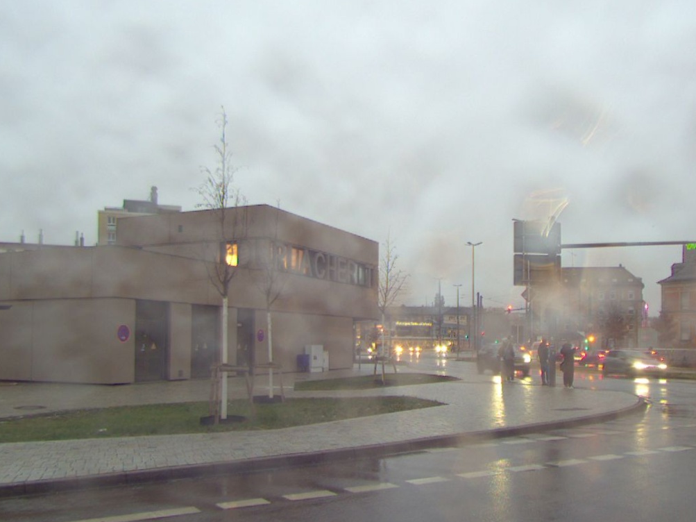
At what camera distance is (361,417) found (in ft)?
40.4

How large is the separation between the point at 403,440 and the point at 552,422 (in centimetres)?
382

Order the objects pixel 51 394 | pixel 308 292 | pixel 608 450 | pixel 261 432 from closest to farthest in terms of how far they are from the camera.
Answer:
pixel 608 450 → pixel 261 432 → pixel 51 394 → pixel 308 292

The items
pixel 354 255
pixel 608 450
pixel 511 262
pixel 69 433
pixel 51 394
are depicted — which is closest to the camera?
pixel 608 450

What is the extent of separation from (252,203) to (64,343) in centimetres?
1106

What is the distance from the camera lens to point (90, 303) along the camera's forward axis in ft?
77.0

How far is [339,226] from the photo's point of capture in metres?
38.7

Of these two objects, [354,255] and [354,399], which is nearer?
[354,399]

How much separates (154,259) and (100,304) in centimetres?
270

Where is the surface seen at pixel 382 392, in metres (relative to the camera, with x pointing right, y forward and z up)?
(0.99, 19.21, -3.60)

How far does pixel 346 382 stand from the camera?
24617mm

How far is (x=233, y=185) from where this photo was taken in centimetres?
1391

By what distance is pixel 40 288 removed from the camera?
2450cm

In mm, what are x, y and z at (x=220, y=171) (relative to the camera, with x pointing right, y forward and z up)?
(-2509, 13730, 1684)

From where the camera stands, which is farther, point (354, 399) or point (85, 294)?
point (85, 294)

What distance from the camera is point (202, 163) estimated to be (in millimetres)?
13604

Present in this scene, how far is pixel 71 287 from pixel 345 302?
17.9 meters

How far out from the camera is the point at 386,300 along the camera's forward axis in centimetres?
2647

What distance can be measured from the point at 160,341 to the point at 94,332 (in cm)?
281

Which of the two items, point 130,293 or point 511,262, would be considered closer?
point 130,293

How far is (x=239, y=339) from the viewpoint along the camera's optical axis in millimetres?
30452

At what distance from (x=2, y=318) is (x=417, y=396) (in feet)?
53.3

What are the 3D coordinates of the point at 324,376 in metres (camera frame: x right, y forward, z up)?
(-0.96, 27.63, -4.53)
